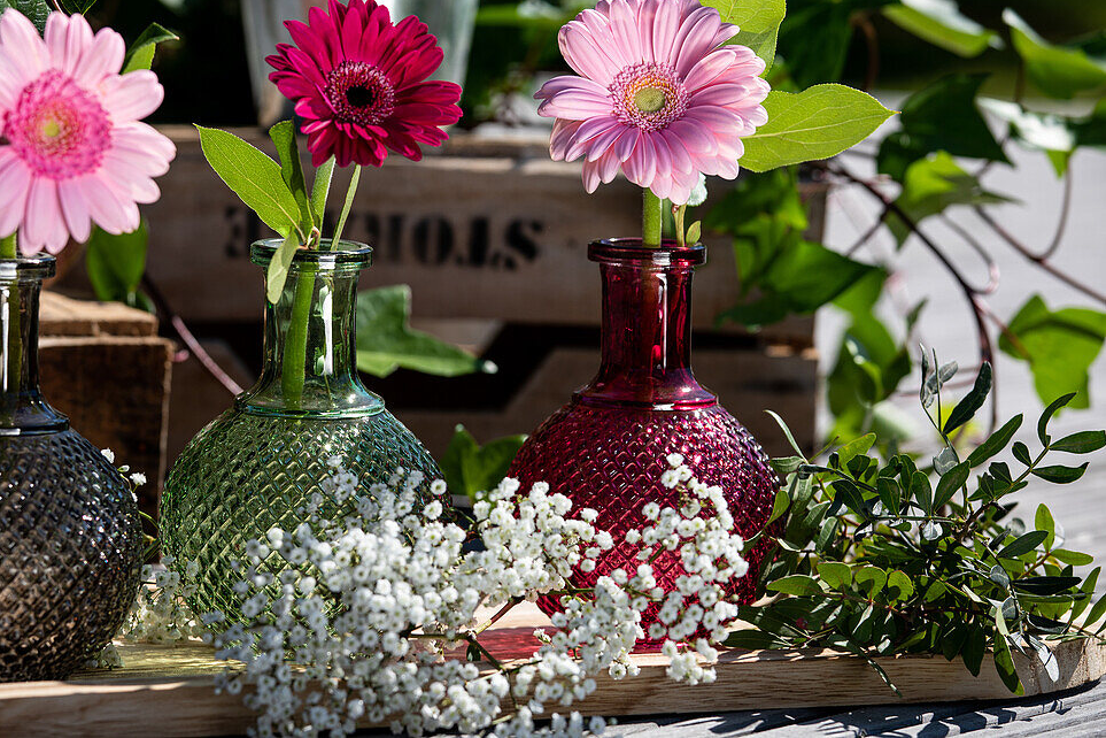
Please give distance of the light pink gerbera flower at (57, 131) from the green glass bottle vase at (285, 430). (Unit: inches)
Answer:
about 6.0 in
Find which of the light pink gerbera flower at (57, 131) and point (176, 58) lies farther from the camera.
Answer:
point (176, 58)
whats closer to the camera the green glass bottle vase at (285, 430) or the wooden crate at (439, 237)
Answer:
the green glass bottle vase
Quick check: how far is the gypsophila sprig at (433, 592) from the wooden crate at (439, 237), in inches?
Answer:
about 18.5 in
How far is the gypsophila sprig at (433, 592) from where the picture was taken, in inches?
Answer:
about 28.5 in
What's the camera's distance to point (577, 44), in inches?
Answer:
about 29.5 in
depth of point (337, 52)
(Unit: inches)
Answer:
about 28.5 in
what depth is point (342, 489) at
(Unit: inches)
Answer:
about 29.5 in
